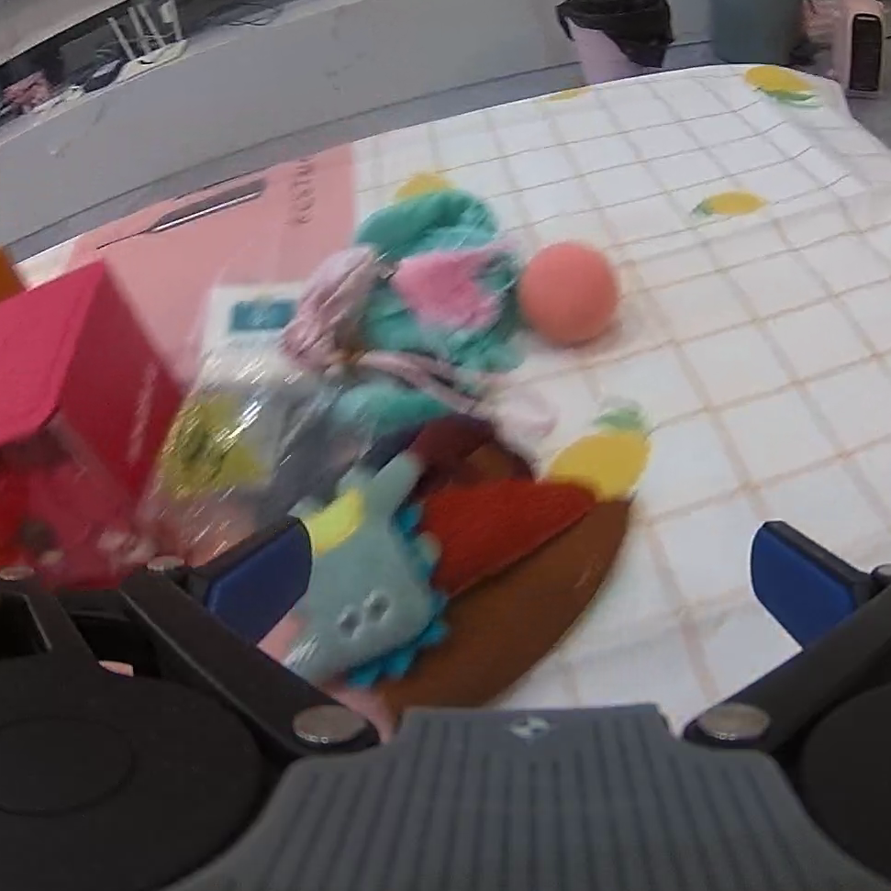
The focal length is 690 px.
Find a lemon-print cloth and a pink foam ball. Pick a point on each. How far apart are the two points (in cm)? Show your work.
Lemon-print cloth: at (842, 350), depth ≈ 33.8 cm
Pink foam ball: at (567, 287), depth ≈ 35.2 cm
Gap in the image plane ≈ 14.9 cm
Depth gap = 35.2 - 33.8 = 1.4 cm
Straight-line distance = √(gap in the image plane² + depth gap²) = √(14.9² + 1.4²) = 15.0 cm
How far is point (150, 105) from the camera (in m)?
1.50
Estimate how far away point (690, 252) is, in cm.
41.3
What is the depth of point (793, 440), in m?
0.30
